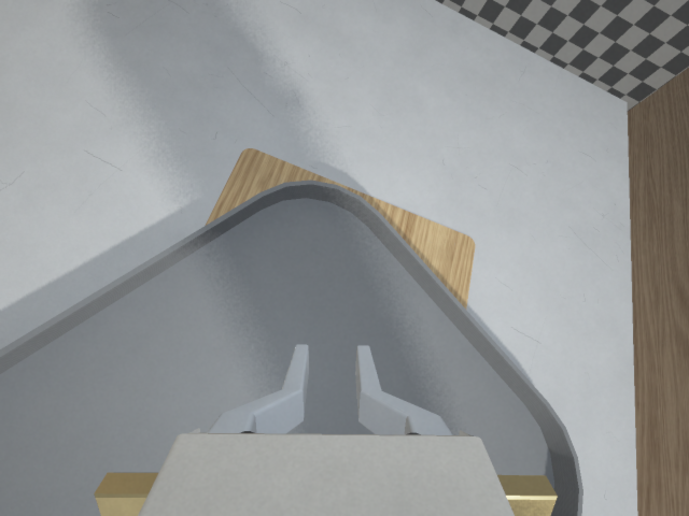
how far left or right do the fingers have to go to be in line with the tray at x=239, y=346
left by 6.4cm

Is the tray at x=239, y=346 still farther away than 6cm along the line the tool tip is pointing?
yes

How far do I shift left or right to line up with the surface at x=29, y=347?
left by 17.1cm

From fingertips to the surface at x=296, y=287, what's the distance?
14.5cm

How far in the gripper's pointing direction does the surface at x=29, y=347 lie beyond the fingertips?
6.8cm

